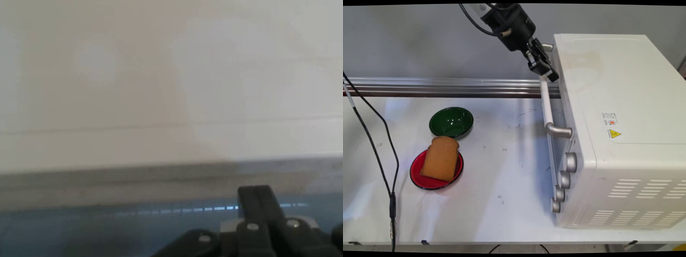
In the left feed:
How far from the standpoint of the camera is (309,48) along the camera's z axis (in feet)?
0.790

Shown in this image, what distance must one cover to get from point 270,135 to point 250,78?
0.109 feet

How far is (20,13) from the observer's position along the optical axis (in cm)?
25.1

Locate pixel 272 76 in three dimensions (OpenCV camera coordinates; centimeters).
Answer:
(5.3, -2.7, 23.4)

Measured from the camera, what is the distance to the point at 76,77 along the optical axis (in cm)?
23.4

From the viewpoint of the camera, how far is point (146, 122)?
223 mm

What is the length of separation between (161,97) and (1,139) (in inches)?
3.17

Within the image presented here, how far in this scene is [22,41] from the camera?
0.798 feet

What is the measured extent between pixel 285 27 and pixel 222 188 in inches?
3.73

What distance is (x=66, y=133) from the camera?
220 mm

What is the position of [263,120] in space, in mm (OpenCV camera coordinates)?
(46, -4, 224)

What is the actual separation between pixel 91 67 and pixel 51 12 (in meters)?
0.043

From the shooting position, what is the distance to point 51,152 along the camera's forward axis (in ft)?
0.709

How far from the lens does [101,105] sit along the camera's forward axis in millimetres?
227

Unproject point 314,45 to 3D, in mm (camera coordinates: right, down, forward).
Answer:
(77, -44, 242)

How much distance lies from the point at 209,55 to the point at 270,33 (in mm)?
36

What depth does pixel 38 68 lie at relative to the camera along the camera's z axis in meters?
0.236
